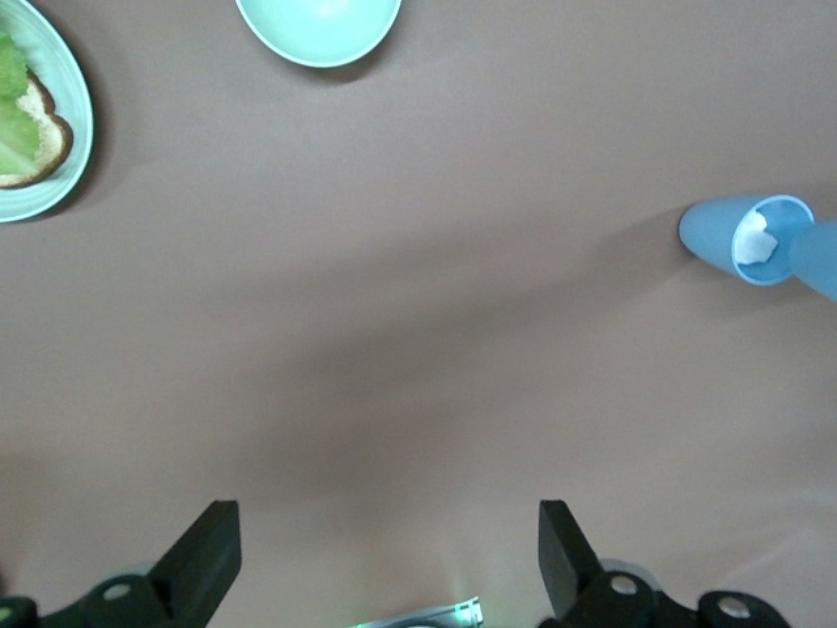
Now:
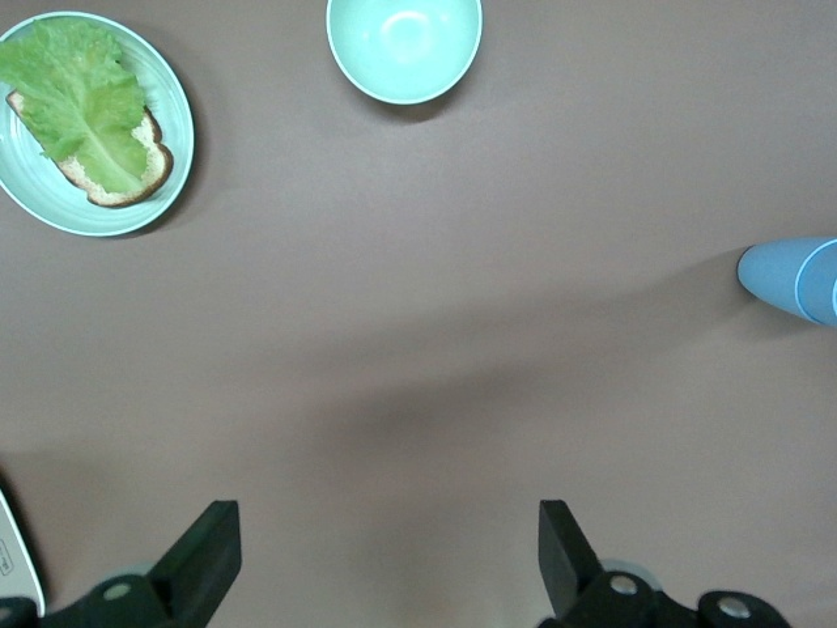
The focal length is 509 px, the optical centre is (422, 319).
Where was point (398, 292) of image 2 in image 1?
[335, 266]
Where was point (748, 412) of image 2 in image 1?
[689, 367]
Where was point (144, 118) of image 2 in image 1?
[30, 85]
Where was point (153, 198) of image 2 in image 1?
[54, 176]
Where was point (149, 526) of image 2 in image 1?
[97, 518]
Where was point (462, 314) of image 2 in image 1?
[404, 286]
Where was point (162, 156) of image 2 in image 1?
[58, 129]
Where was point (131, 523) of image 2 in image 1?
[76, 517]
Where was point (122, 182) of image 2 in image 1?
[11, 163]
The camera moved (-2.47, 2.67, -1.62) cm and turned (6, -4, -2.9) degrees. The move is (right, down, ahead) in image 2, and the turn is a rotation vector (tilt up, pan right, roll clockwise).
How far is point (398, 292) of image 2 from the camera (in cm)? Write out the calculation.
Match in image 1: (335, 266)
Lens distortion: small
Corrected for the turn = (335, 266) rotated by (-6, 4, 2.9) degrees = (373, 316)
Disparity in x = 373 - 398 = -25 px
Pixels from centre = 373 - 422 = -49 px
Depth = (focal length × move right - pixels from centre × move ahead) / disparity = (509 × (-2.47) - (-49) × (-1.62)) / (-25) = (-1257.23 - 79.38) / (-25) = -1336.61 / (-25) = 53.5 cm
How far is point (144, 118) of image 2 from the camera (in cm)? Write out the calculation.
Match in image 1: (30, 85)
Lens distortion: small
Corrected for the turn = (30, 85) rotated by (-6, 4, 2.9) degrees = (108, 139)
Disparity in x = 108 - 144 = -36 px
Pixels from centre = 108 - 422 = -314 px
Depth = (focal length × move right - pixels from centre × move ahead) / disparity = (509 × (-2.47) - (-314) × (-1.62)) / (-36) = (-1257.23 - 508.68) / (-36) = -1765.91 / (-36) = 49.1 cm
